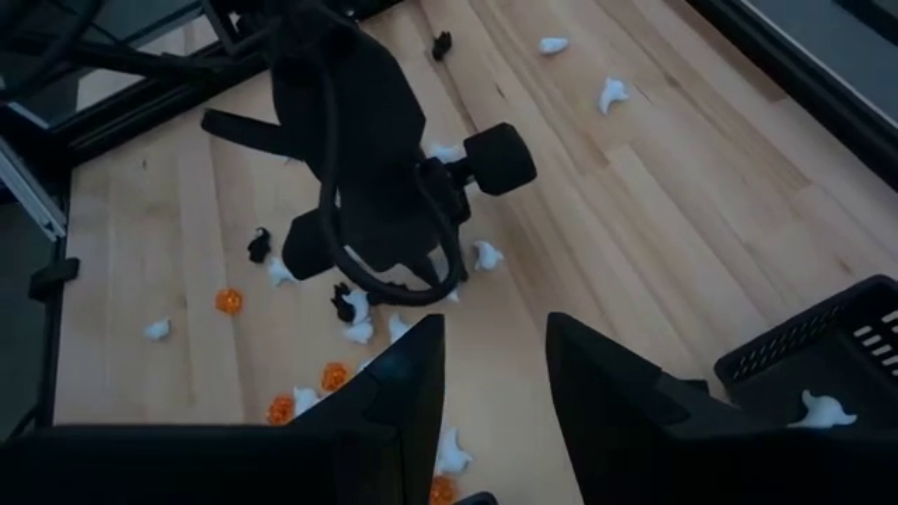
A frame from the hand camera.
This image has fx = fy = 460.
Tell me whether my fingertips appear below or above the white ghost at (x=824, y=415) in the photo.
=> Above
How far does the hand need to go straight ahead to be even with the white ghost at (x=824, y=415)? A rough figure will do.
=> 132 millimeters
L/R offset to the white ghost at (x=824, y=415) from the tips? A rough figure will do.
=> Right 219 millimeters
